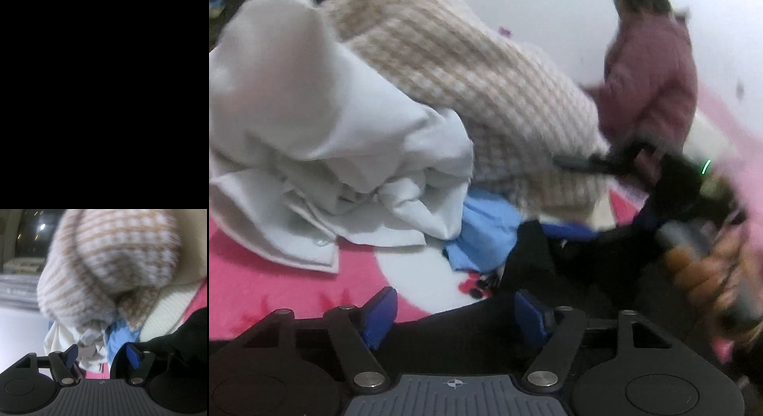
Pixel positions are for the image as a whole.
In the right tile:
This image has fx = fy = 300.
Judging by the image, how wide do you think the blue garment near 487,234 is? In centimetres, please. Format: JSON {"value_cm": 4.2}
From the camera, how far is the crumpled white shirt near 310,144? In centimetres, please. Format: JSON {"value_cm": 13.4}
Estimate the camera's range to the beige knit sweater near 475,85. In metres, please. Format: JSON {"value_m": 0.195}
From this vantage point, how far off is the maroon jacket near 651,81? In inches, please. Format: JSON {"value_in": 21.7}
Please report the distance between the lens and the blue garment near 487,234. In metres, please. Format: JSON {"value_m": 0.215}
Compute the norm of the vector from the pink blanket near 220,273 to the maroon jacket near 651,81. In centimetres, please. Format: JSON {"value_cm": 84.4}
